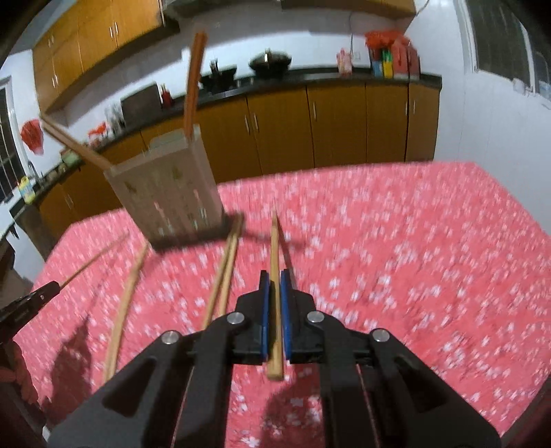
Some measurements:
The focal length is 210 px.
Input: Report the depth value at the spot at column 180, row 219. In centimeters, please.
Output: I'd say 26.4 cm.
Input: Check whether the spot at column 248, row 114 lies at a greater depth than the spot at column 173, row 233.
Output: yes
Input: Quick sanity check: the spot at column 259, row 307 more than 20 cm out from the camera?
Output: no
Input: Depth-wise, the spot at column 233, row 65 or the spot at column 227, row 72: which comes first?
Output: The spot at column 227, row 72 is the nearer one.
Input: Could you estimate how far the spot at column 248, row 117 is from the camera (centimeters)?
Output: 120.8 cm or so.
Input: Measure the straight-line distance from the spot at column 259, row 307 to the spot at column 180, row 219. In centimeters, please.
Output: Looks like 22.0 cm.
